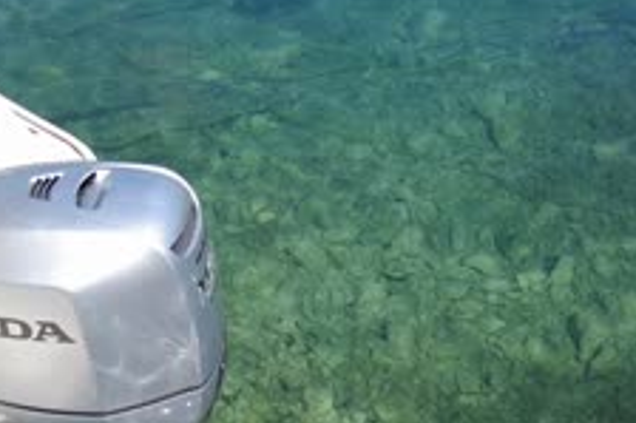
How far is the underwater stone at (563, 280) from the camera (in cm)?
379.4
